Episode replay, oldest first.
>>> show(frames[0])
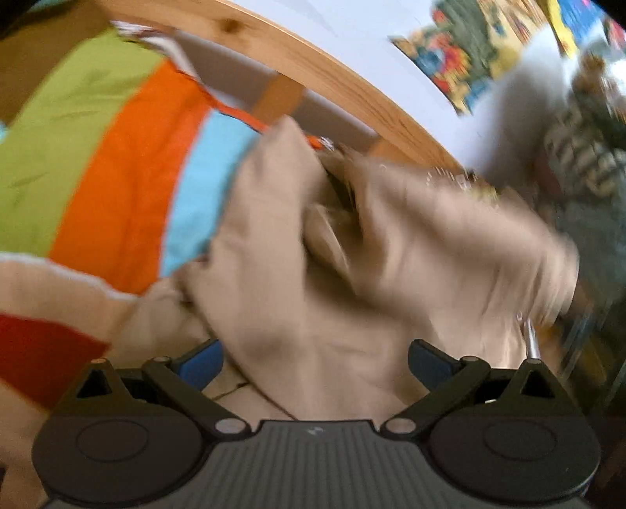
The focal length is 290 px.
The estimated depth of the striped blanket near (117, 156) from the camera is 175 mm.
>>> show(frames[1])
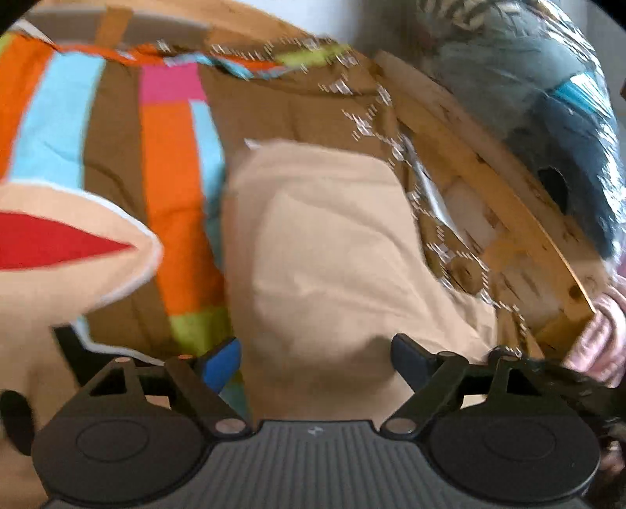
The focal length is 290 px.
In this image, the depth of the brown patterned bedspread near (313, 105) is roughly 378 mm.
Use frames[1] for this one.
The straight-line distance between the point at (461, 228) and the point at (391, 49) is 508 mm.
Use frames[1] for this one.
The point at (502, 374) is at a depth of 73 mm.
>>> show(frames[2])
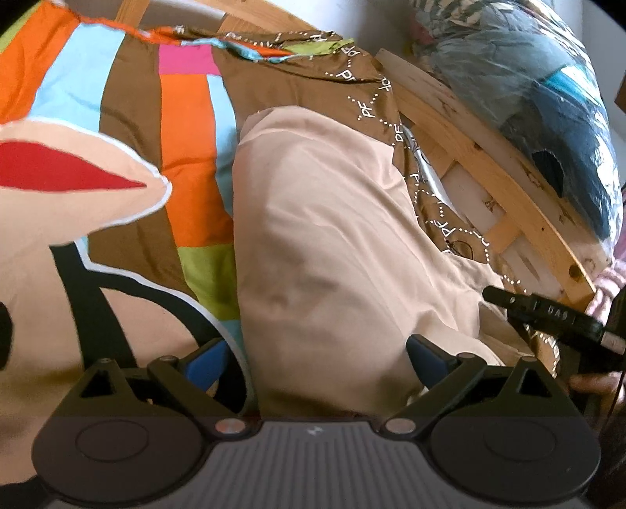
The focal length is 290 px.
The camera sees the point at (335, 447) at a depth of 52 mm.
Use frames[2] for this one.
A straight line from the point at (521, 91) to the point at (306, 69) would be 366 mm long.
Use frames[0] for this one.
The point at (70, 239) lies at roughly 135 mm from the camera.
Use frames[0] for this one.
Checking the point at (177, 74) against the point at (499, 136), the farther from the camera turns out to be the point at (499, 136).
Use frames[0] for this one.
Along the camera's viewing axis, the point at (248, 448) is 50 mm out.
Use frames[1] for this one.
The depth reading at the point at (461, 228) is 492 mm.
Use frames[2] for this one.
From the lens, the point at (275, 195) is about 170 mm away.
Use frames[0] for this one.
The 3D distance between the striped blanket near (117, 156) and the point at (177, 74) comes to 109 mm.
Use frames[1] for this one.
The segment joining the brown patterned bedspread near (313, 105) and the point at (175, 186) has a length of 251 mm.
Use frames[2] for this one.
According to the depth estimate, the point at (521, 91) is 320 mm from the camera.
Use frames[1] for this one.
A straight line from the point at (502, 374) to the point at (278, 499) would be 75 mm long.
